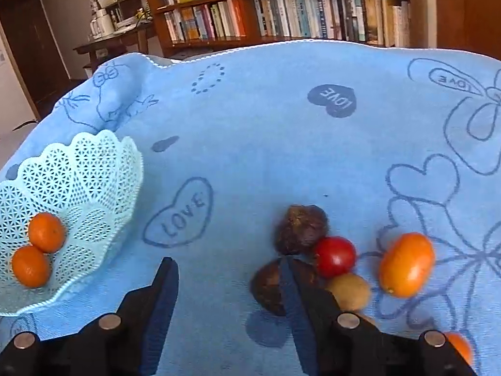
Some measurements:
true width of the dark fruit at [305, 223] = 1.4 inches
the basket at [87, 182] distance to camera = 12.3 inches
